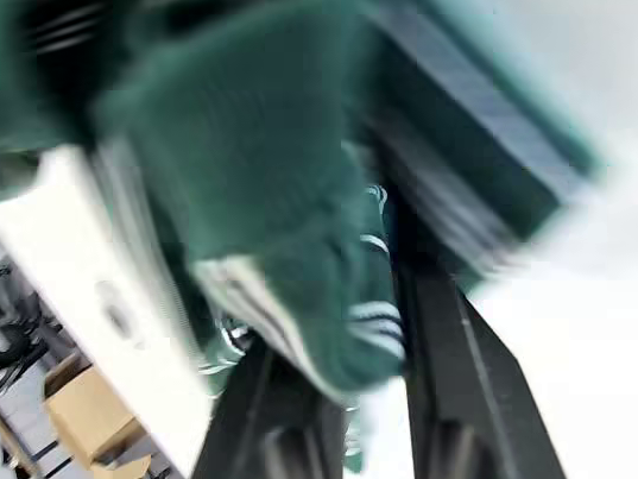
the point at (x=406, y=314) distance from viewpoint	6.3 centimeters
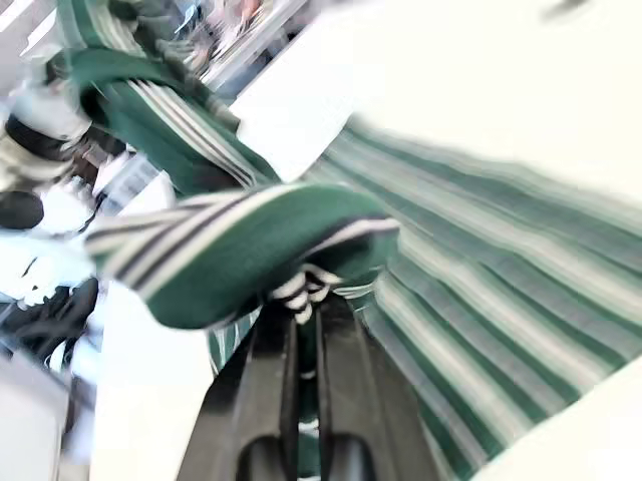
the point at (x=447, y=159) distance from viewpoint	26.8 centimeters
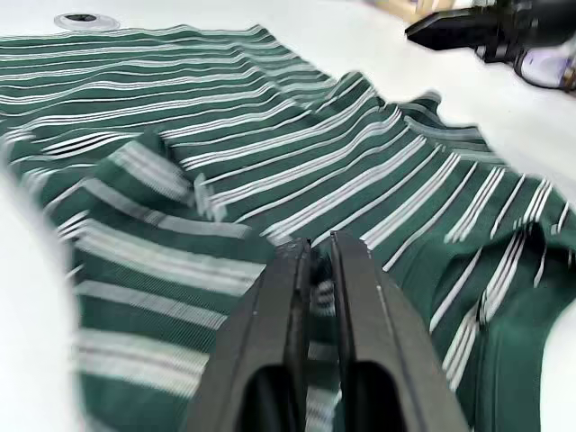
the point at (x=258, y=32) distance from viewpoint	37.7 centimeters
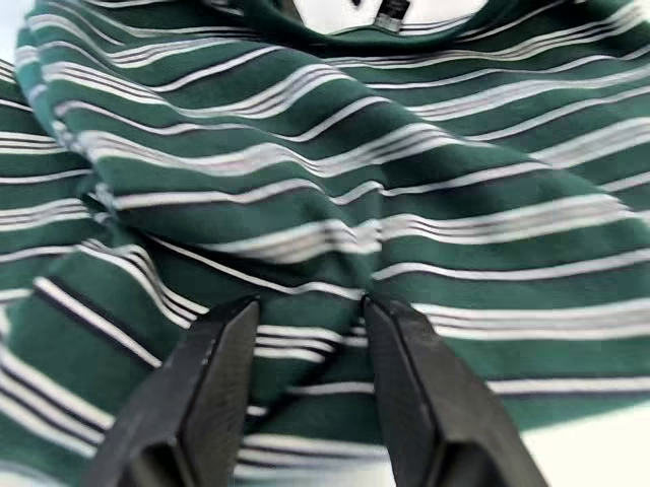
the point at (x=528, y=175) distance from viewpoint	10.2 centimeters
